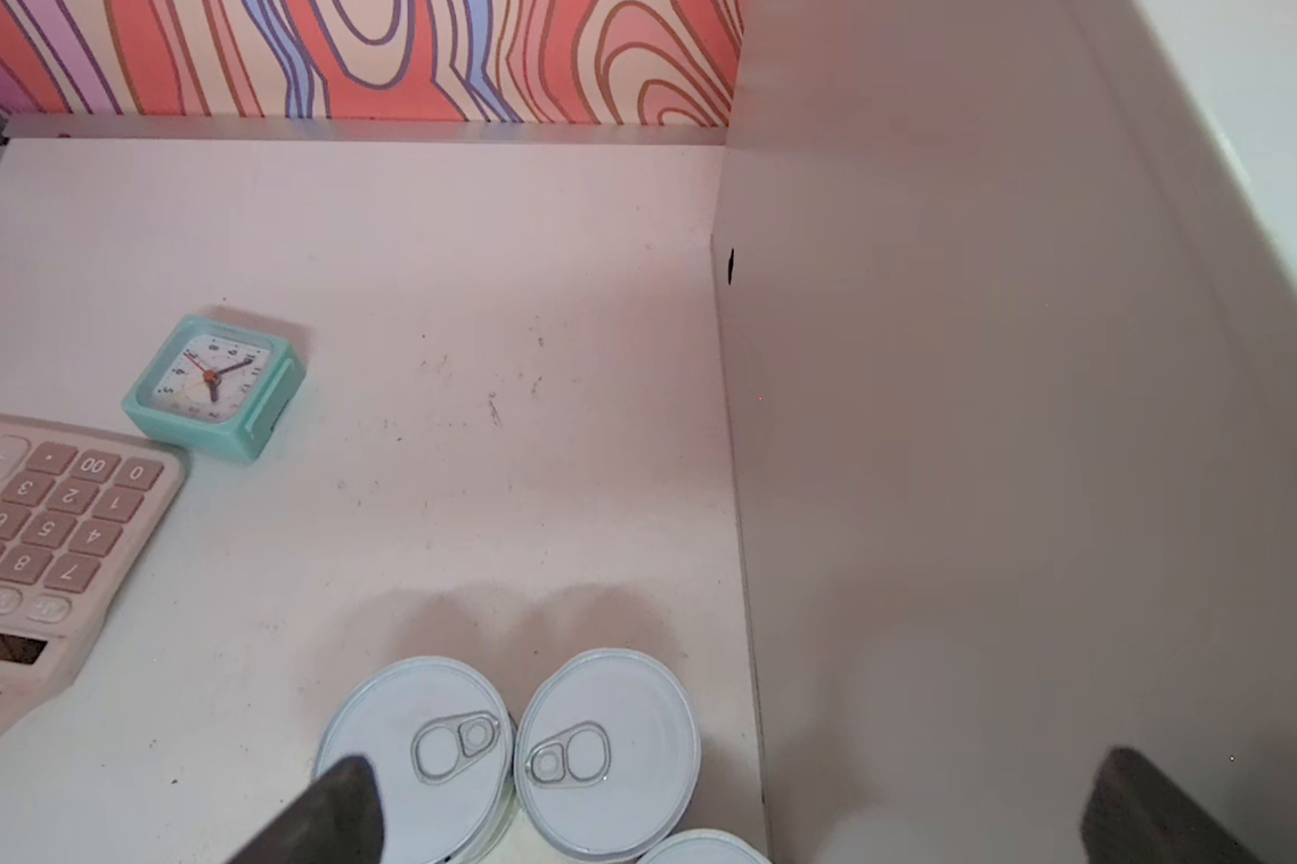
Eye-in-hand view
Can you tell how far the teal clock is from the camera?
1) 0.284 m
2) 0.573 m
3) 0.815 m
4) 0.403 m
4) 0.403 m
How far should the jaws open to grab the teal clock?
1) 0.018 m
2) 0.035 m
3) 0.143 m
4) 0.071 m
4) 0.071 m
